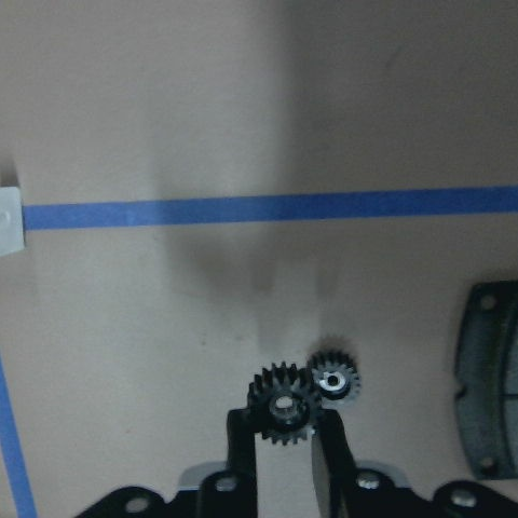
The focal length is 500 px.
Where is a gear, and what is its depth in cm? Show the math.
Position in the image: (285, 405)
Opposite edges: (266, 369), (303, 439)
Apparent size = √((303 − 266)² + (439 − 369)²) = 79 px
True size ≈ 2.3 cm
Distance = focal length × true size / apparent size = 500 × 2.3 / 79 = 14.6 cm
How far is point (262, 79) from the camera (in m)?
0.169
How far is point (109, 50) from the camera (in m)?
0.171
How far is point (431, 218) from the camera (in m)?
0.181
